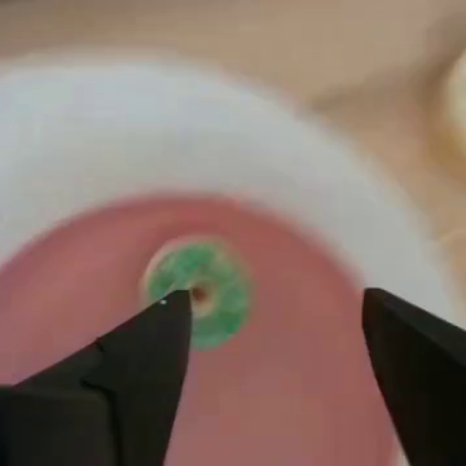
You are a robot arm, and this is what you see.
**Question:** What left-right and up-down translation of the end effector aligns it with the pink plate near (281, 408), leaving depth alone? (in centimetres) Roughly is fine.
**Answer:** 1 centimeter to the right and 9 centimeters down should do it.

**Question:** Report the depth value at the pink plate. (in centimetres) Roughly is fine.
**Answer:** 20 centimeters, roughly.

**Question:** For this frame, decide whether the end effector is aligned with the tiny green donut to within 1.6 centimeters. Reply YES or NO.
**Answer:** NO

